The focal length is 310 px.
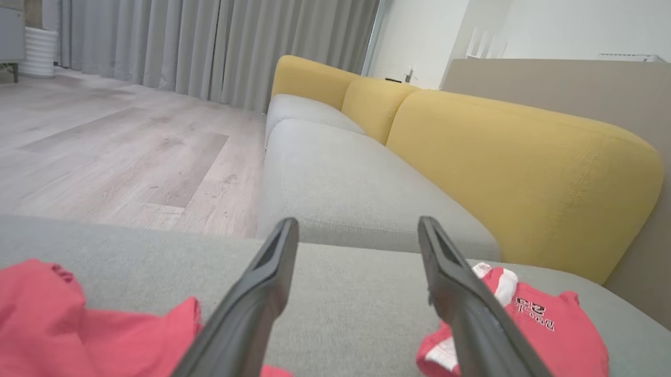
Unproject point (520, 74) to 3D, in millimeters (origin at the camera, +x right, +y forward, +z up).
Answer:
(776, 1244, 480)

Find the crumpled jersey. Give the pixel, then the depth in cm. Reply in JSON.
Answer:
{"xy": [31, 339], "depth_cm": 16.2}

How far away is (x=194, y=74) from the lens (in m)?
3.174

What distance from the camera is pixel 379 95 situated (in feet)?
6.125

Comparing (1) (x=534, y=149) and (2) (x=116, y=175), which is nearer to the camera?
(1) (x=534, y=149)

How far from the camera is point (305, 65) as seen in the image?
8.627ft

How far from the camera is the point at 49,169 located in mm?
1165

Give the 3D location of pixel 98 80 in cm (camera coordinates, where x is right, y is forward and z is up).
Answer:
(-206.8, 278.5, 94.7)

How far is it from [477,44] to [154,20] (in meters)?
2.856

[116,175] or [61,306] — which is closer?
[61,306]

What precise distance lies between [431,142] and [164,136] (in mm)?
1504

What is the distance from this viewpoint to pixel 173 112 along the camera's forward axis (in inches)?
95.28

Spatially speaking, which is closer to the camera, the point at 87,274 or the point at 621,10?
the point at 87,274

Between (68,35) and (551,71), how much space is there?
3771 millimetres

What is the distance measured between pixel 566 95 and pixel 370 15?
277.5cm

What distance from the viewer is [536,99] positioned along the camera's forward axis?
3.726ft

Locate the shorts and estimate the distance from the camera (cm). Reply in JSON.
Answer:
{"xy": [550, 339], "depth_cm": 30.3}

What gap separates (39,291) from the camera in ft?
0.627

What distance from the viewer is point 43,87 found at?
2.132 m
